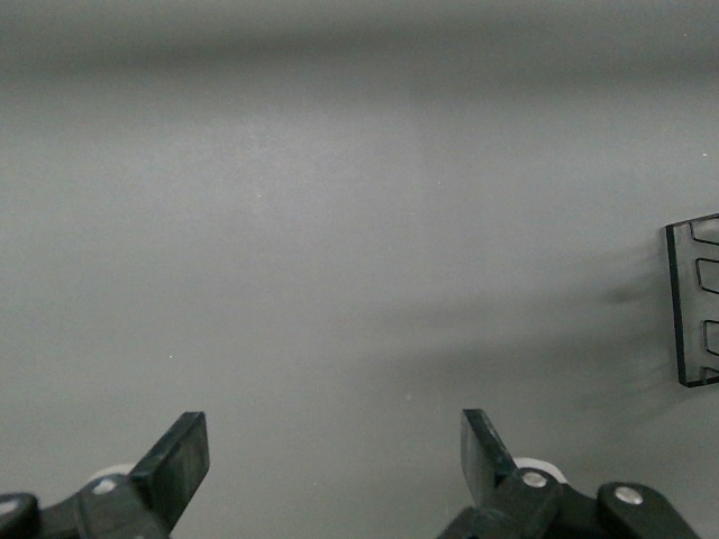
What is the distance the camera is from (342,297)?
22.55 inches

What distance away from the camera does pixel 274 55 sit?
535 millimetres

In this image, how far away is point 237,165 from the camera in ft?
1.808

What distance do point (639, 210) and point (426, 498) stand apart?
1.586ft

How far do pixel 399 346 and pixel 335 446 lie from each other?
166 mm

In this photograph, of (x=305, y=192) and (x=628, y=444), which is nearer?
(x=305, y=192)

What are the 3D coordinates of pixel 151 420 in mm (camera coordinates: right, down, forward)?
(-290, 200, 591)

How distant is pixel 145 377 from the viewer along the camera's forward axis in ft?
1.915

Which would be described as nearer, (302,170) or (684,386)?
(302,170)

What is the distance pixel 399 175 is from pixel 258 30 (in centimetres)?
24.7

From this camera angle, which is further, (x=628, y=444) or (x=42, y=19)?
(x=628, y=444)

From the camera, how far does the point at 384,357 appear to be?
583mm

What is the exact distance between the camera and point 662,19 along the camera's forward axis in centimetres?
53.4

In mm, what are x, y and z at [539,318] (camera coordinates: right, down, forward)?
(236, 59, 579)

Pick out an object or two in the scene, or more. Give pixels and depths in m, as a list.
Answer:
- holder [693, 304]: 0.578 m

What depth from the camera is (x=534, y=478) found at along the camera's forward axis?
104 mm

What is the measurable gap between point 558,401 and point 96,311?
2.082ft

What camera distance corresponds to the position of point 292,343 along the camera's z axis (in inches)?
22.83
